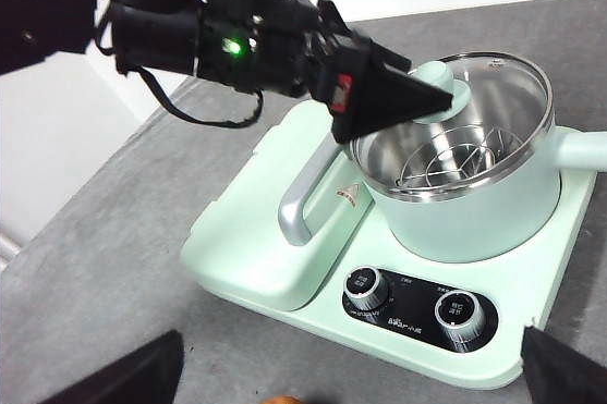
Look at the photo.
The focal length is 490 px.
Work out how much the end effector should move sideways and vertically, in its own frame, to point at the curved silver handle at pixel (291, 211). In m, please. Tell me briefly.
Shift 0.053 metres to the left and 0.070 metres down.
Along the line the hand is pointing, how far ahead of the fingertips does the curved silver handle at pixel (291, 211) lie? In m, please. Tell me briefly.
0.298 metres ahead.
